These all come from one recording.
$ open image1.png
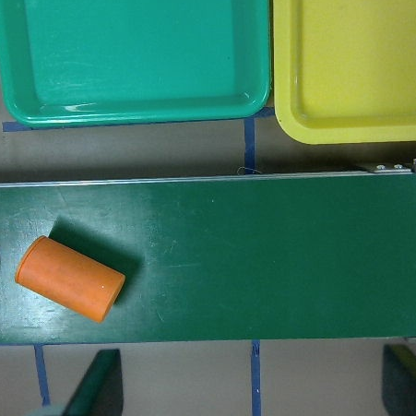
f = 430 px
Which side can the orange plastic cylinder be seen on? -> left
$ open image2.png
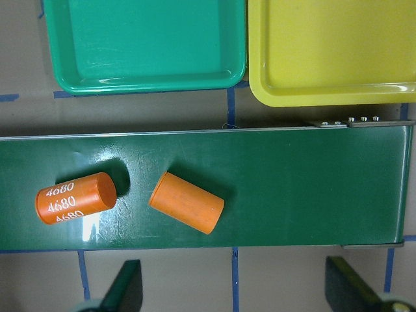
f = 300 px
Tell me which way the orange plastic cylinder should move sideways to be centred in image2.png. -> right
